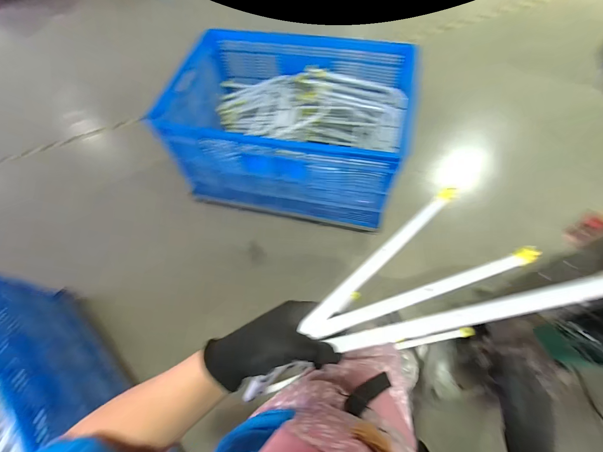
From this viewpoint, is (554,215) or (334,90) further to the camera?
(554,215)

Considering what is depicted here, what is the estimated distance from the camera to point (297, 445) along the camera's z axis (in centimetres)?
19.6

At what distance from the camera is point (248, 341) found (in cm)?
31.9

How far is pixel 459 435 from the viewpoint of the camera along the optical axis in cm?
112.0

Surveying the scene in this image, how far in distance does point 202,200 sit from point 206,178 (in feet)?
0.722

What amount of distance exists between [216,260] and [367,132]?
4.121 feet

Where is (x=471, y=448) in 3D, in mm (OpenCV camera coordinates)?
(654, 857, 1092)

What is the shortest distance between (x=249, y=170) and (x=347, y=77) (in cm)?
68.0

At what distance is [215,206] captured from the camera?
1.755 metres

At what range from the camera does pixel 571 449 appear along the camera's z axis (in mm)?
1339

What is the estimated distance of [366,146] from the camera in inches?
56.07

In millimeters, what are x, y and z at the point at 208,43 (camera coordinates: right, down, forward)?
(-461, -905, 1406)

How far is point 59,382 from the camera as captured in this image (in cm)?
90.4

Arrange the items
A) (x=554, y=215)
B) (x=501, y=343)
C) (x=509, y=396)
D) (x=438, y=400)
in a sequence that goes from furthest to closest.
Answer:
(x=554, y=215), (x=438, y=400), (x=501, y=343), (x=509, y=396)

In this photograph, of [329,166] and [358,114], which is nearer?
[329,166]

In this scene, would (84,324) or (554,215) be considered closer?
(84,324)

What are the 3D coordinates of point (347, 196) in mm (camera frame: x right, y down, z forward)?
(220, -141, 1357)

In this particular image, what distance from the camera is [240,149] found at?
1252 millimetres

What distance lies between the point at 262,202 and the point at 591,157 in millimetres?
1899

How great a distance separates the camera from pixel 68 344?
1.080 metres

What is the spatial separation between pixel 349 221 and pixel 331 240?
0.616ft

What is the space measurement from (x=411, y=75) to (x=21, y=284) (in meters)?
2.017

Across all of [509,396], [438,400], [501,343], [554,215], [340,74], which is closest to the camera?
[509,396]
